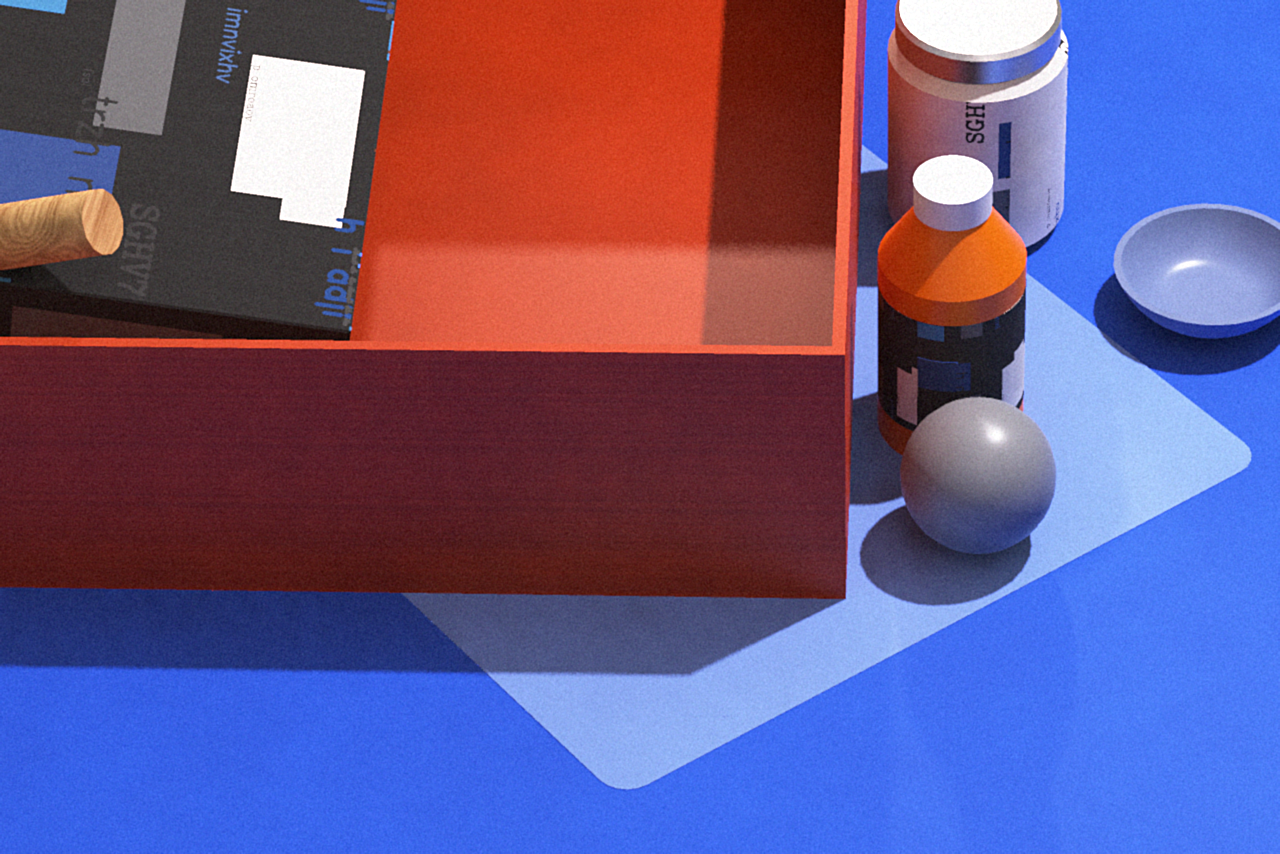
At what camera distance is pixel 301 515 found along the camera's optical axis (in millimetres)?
2079

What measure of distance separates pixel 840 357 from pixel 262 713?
0.254 metres

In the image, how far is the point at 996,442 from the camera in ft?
6.801

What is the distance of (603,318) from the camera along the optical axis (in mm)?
2220

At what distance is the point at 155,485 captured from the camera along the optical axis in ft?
6.802

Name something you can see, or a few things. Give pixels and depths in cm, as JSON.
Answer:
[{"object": "bowl", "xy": [1203, 269], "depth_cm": 223.2}, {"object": "bottle", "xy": [948, 300], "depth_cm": 209.5}]

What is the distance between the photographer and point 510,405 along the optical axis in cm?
203.9

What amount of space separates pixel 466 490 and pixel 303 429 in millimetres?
66

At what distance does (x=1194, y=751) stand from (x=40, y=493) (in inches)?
17.40

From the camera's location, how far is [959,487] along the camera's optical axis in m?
2.071

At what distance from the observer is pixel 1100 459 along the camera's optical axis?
215.0 cm

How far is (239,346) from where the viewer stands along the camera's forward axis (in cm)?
202.8

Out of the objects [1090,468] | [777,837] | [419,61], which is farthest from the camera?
[419,61]

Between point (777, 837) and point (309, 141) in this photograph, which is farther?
point (309, 141)

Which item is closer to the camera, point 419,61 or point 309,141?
point 309,141

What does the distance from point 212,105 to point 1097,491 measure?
1.230 ft

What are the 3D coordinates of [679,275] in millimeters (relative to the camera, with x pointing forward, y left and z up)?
(2240, -16, 61)

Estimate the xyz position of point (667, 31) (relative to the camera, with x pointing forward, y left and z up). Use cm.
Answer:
(236.7, -1.2, 16.9)
